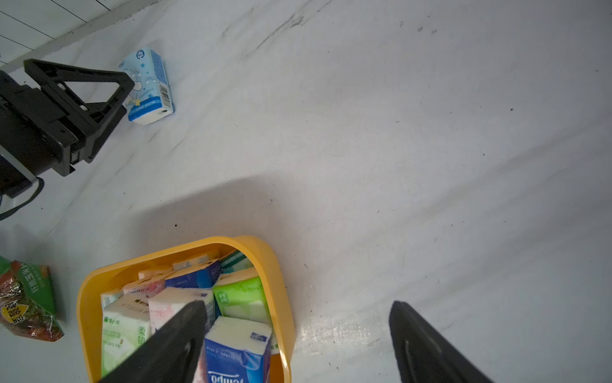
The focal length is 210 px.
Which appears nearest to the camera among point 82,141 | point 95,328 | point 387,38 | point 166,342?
point 166,342

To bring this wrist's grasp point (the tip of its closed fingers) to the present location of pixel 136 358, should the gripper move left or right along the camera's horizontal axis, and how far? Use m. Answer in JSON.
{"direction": "left", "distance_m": 0.049}

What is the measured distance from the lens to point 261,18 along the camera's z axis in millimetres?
253

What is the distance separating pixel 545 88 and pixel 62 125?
1.344ft

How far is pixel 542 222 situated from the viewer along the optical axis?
0.190 metres

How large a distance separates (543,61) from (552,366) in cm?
25.1

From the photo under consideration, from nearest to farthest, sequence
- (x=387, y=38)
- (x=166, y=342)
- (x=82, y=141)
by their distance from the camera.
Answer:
1. (x=166, y=342)
2. (x=82, y=141)
3. (x=387, y=38)

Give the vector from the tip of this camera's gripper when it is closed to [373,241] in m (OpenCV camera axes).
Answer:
(0.078, -0.002, 0.129)

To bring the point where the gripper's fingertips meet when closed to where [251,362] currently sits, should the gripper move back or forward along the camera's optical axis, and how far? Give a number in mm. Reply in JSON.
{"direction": "forward", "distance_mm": 67}

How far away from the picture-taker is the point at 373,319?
0.225m

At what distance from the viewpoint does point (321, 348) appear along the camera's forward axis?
0.783 feet

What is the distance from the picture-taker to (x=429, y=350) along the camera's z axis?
7.0 cm

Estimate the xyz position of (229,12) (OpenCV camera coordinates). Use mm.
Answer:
(-84, -205, 264)

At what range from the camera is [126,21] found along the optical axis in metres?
0.304

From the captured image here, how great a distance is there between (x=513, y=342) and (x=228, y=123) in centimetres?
35.7

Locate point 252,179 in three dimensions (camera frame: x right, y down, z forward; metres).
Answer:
(-0.055, -0.013, 0.257)

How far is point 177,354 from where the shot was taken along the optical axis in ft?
0.249

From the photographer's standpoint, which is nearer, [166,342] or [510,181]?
[166,342]

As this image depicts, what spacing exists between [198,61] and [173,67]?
38 millimetres

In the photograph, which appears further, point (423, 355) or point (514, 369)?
point (514, 369)

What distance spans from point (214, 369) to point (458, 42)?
0.345 meters

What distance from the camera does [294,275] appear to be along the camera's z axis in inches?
9.66

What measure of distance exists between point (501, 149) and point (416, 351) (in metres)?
0.207

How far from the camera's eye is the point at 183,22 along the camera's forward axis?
28.0cm

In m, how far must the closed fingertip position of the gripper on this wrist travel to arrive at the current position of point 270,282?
0.101

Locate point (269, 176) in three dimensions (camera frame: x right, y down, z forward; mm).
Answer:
(-34, -16, 252)
